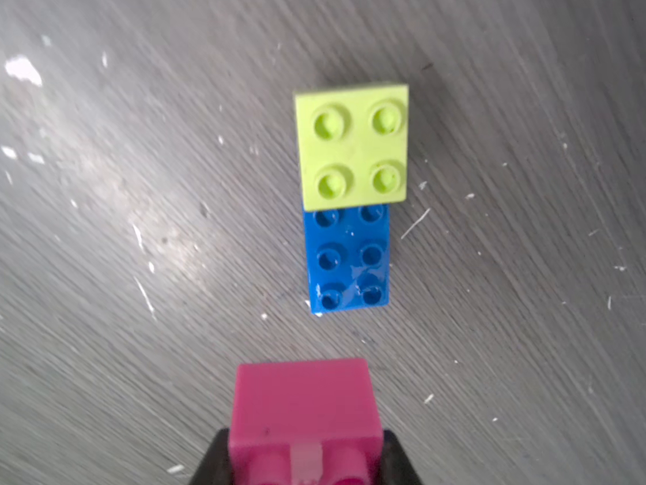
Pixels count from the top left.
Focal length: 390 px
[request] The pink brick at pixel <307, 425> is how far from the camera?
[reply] 8 cm
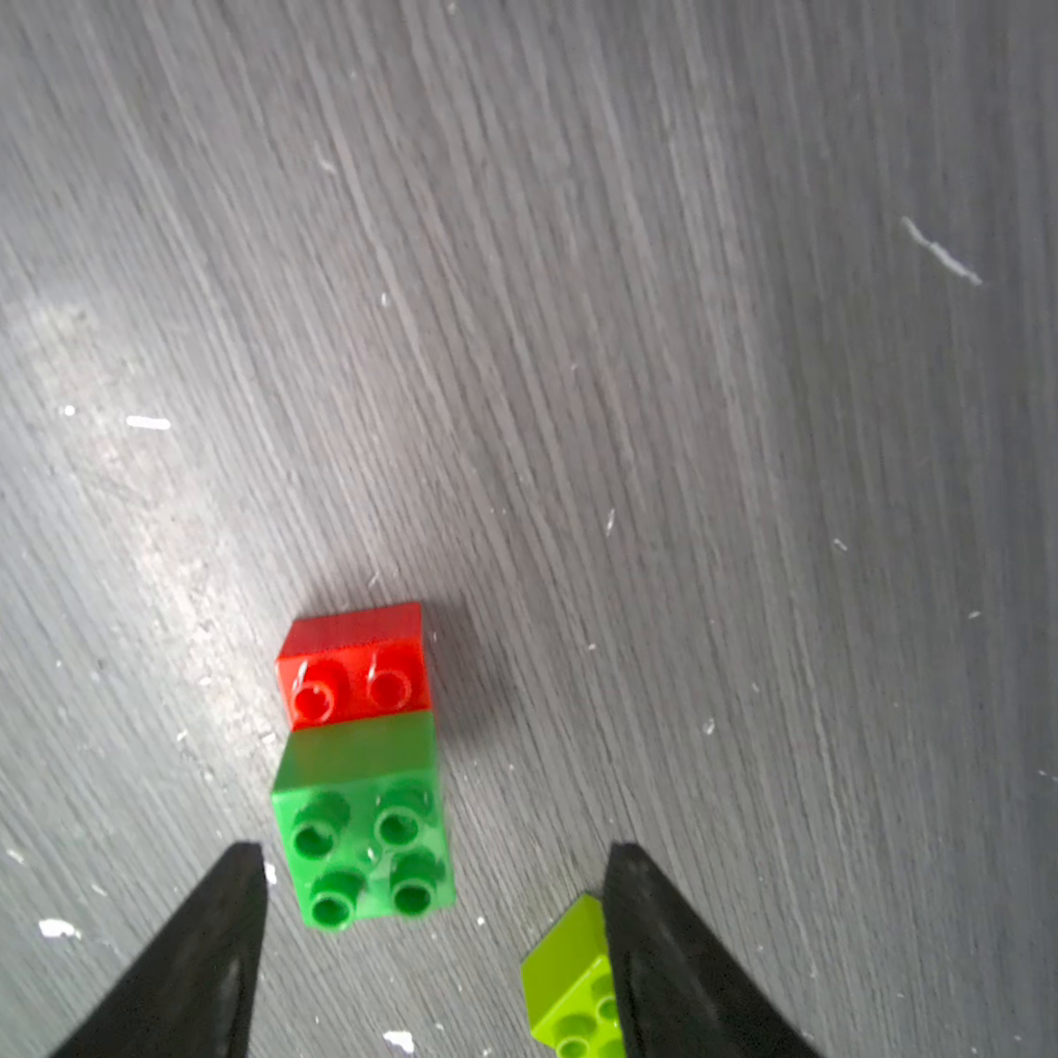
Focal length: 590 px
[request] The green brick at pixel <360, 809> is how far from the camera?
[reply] 11 cm
